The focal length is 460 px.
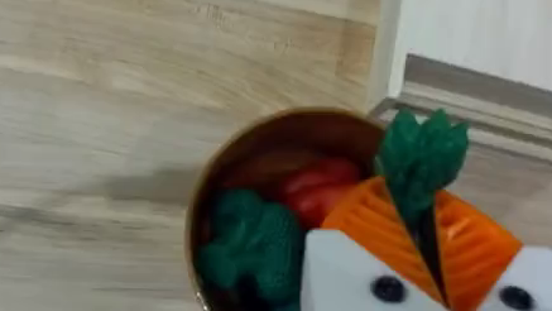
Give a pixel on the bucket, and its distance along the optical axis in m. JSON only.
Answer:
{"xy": [221, 200], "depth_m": 0.245}

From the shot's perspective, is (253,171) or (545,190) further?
(545,190)

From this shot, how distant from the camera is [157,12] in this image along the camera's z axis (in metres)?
0.347

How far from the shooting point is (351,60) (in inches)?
14.27

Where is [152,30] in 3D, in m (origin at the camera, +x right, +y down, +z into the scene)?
(-0.090, -0.090, 0.343)

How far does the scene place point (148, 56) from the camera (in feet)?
1.110

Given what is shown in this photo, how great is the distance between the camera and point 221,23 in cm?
35.3

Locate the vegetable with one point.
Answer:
(423, 154)

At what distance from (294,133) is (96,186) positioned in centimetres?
14.4

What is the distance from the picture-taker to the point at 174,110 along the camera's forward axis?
33.3cm

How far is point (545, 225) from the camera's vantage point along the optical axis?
357mm

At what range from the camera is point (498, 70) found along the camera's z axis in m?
0.321

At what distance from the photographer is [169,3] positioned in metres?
0.350

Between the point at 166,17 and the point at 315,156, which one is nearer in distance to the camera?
the point at 315,156

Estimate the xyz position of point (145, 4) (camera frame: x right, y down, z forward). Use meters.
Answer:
(-0.095, -0.110, 0.346)

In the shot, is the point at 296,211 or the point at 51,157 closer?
the point at 296,211

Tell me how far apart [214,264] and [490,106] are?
237 millimetres

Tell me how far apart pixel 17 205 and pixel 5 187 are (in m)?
0.014

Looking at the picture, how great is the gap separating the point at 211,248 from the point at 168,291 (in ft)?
0.314
